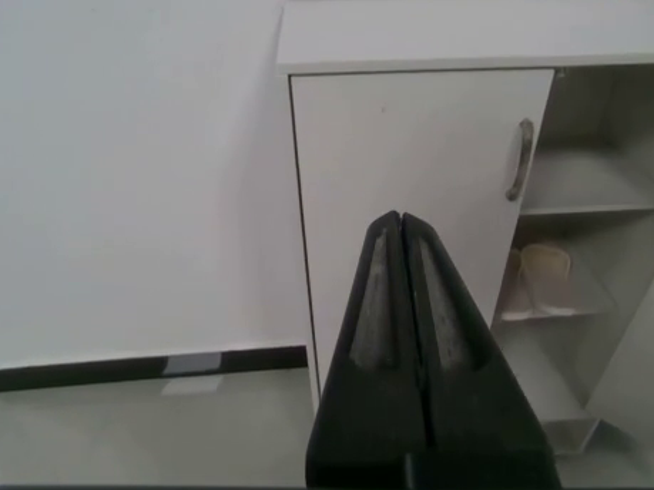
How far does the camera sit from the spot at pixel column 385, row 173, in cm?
49.3 centimetres

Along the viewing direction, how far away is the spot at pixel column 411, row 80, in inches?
16.7 inches

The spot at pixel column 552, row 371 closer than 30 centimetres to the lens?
No

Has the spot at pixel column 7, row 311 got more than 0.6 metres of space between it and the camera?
Yes

